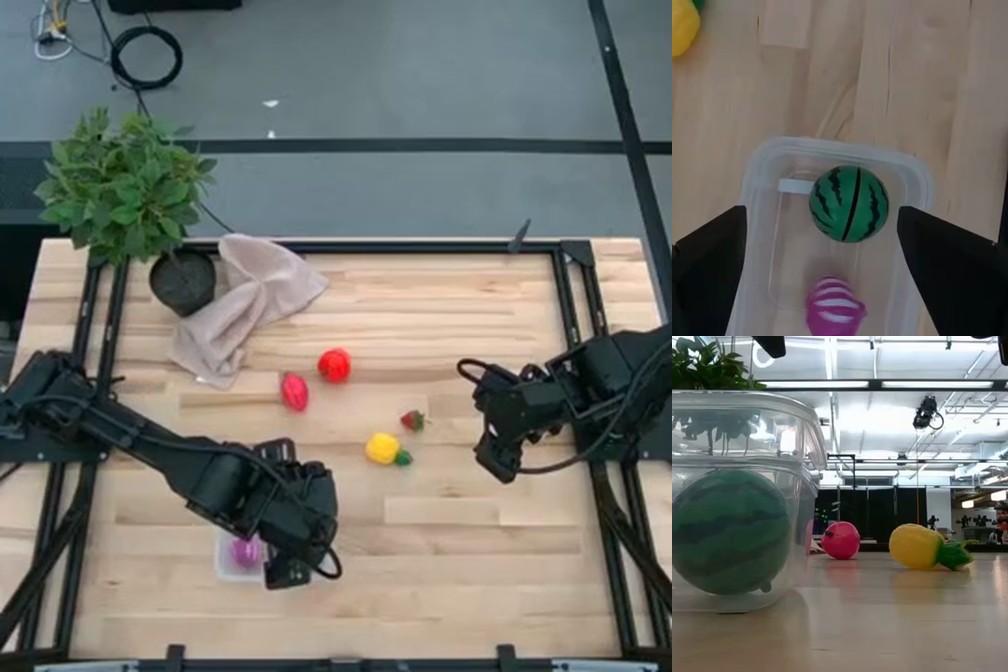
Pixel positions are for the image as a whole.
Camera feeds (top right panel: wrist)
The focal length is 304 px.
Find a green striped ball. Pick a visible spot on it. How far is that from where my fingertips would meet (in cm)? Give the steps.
Where the fingertips would meet: at (824, 224), depth ≈ 11.0 cm
Green striped ball: at (847, 203), depth ≈ 21.6 cm
Ahead = object depth - fingertip depth = 21.6 - 11.0 = 10.6 cm
Right of the fingertips ≈ 2.7 cm
Down from the fingertips ≈ 0.4 cm
Straight-line distance = √(ahead² + right² + down²) = √(10.6² + 2.7² + 0.4²) = 10.9 cm
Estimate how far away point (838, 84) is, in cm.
27.8
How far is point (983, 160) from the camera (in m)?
0.281
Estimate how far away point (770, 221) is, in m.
0.281
